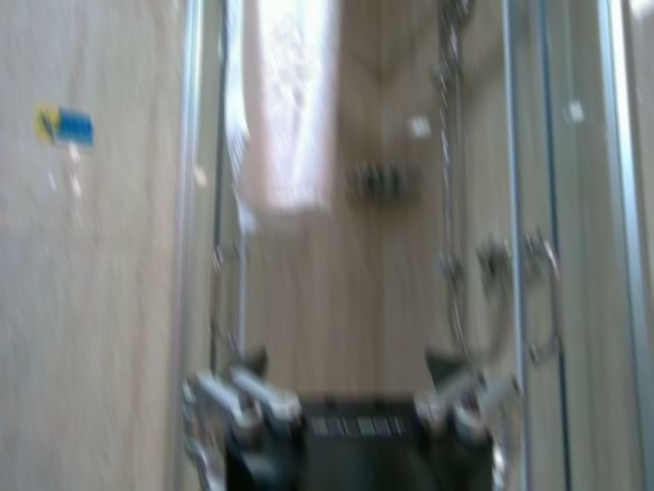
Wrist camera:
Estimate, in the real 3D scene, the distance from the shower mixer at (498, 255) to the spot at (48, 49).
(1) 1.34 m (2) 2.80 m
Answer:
1
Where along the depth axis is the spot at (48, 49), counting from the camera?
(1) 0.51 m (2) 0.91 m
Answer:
2
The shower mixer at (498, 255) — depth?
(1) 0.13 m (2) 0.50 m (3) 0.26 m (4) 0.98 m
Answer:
4
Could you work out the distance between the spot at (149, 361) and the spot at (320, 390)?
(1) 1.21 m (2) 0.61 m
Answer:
2
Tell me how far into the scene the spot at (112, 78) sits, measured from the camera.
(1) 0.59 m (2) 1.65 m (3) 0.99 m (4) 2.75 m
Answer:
3
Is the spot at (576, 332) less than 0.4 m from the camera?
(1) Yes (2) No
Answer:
2
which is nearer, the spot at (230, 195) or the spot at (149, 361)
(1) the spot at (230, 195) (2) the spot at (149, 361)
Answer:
1
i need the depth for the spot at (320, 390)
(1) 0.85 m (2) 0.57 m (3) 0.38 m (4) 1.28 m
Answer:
4
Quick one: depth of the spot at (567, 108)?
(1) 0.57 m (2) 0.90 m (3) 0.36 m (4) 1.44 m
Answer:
2
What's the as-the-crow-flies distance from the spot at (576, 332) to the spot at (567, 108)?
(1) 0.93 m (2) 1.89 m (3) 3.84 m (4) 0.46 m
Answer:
4
